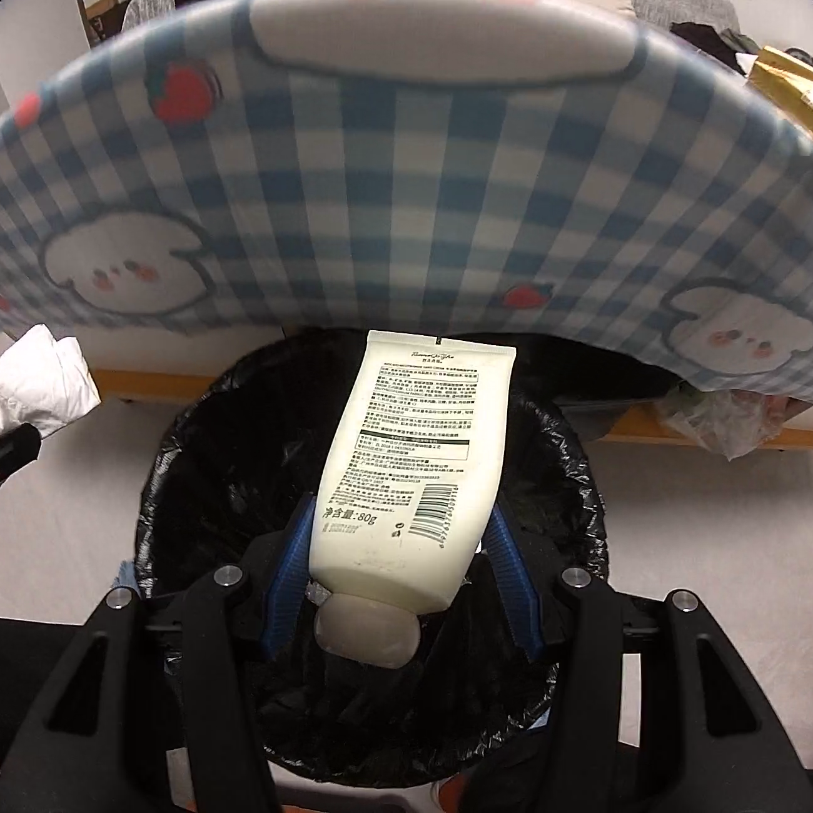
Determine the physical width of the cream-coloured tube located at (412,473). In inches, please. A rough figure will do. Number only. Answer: 2
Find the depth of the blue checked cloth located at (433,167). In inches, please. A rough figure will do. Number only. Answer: 4
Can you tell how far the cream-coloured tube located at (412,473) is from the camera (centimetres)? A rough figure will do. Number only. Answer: 11
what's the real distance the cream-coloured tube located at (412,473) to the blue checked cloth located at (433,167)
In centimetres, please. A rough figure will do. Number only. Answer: 9
